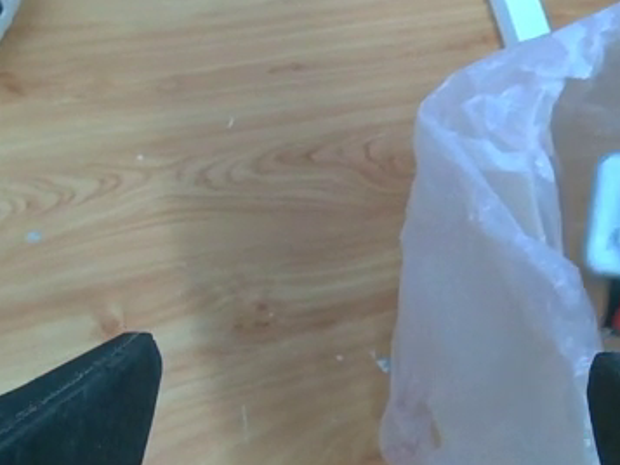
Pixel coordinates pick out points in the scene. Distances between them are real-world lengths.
The direct distance between point (23,269) and point (65,99) works out to 11.7cm.
A straight line from point (184,366) to point (96,82) would be 20.1cm long.
Point (23,269) appears at a camera distance of 47.4cm.
Measured from the camera, point (4,224) is 48.2cm away.
The distance between the lens and point (42,150) is 49.9cm.
Point (96,82) is at a depth of 51.8cm.
The vector from point (112,334) to point (4,224) has a length of 9.7cm.
The camera sees point (65,99) at a depth of 51.2cm.
